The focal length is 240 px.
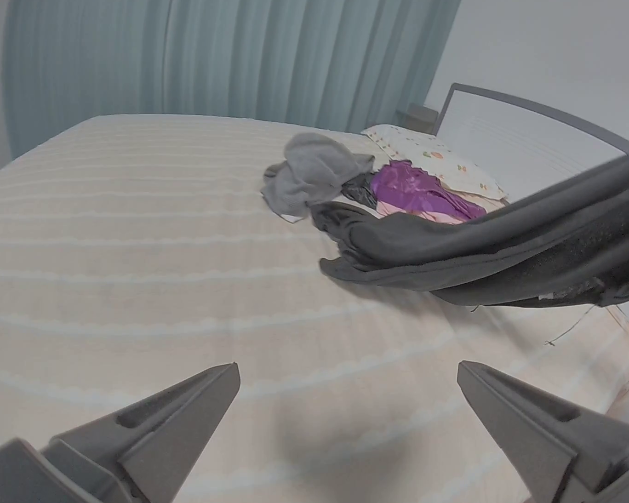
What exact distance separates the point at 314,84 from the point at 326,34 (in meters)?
0.315

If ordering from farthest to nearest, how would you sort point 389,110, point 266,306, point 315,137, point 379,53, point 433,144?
point 389,110
point 379,53
point 433,144
point 315,137
point 266,306

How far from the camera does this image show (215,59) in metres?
1.121

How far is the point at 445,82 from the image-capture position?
3.811 ft

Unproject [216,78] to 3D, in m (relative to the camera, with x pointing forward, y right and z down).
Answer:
(1.197, -0.610, -1.014)

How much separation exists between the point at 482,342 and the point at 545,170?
0.808 metres

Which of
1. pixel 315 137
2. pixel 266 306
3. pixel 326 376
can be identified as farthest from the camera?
pixel 315 137

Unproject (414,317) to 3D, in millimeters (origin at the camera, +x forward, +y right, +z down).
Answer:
(301, 136, 91)

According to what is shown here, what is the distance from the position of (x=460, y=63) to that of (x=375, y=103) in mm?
617

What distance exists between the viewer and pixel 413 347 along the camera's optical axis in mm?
264

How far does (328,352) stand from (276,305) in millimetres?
85

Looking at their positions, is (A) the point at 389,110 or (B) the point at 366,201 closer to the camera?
(B) the point at 366,201

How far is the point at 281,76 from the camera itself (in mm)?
1239

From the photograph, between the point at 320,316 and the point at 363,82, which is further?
the point at 363,82

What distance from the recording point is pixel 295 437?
17.7cm

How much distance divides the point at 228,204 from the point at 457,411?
1.568 ft

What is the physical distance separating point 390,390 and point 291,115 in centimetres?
157.5

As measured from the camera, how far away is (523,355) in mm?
257

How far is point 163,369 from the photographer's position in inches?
8.00

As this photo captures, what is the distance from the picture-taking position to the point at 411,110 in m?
1.436

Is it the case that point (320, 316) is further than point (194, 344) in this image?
Yes

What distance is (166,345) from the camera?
223 mm

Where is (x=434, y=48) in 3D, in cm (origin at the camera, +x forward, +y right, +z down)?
(115.7, 75.5, -137.8)
